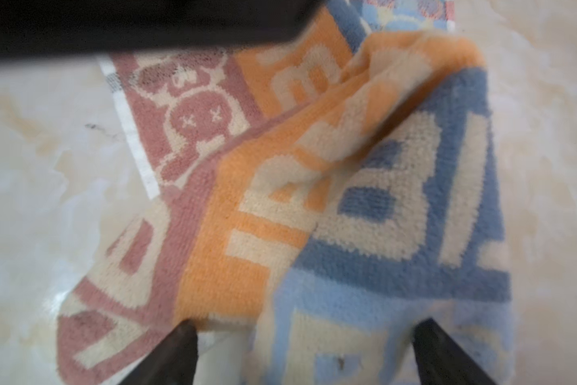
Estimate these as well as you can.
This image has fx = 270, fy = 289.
Question: How far apart are the jaw tips and the towel near column 318, row 228?
a: 3.1 in
b: 1.5 in
Answer: b

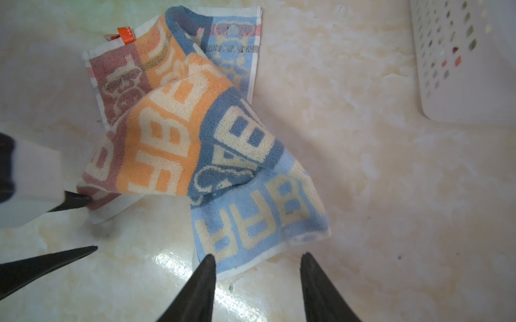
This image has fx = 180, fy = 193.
Question: How far apart are the jaw tips and the red tag near column 126, row 34?
a: 12.3 in
b: 50.6 in
c: 31.6 in
d: 19.7 in
Answer: a

